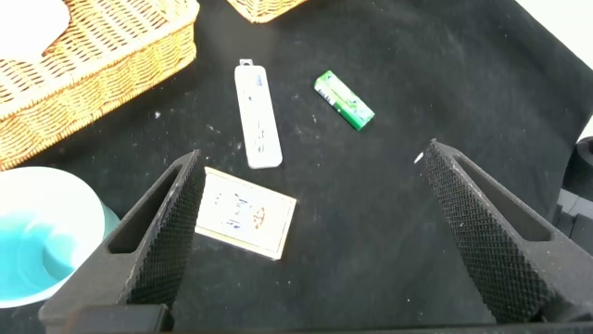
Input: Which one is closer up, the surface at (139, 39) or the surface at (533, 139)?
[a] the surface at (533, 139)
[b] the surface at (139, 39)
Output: [b] the surface at (139, 39)
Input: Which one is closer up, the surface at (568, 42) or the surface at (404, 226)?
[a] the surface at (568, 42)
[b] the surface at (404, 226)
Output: [b] the surface at (404, 226)
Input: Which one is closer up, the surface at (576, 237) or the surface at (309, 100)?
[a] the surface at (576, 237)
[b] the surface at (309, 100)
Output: [b] the surface at (309, 100)
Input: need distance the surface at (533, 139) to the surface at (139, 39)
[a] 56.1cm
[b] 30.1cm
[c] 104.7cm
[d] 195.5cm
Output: [a] 56.1cm
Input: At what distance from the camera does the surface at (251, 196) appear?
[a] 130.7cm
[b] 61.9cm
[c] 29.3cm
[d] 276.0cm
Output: [c] 29.3cm
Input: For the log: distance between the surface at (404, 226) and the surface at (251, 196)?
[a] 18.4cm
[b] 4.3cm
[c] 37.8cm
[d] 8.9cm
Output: [a] 18.4cm
